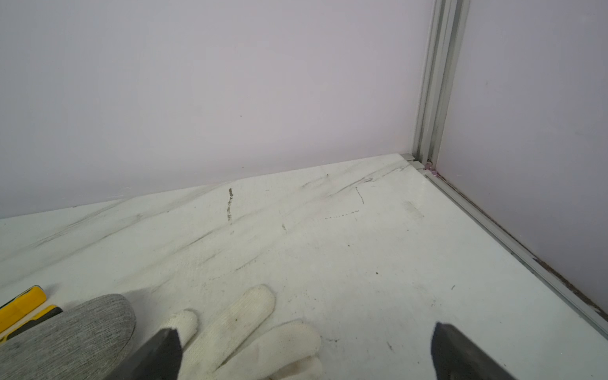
Operator: Work out whether pixel x=416, y=256 or pixel x=4, y=200 is the more distant one.
Robot: pixel x=4, y=200
Operator: Pixel x=40, y=172 is how far from the camera? A rough figure will do.
Robot: 37 cm
Operator: What's the distance to pixel x=354, y=175 from the camera position? A rough figure will do.
Robot: 40 cm
Operator: Between pixel x=544, y=134 and pixel x=23, y=197, which is nearer the lens?
Robot: pixel x=544, y=134
Operator: Need depth of pixel x=8, y=29 from the camera. A rough figure will do.
Robot: 29 cm
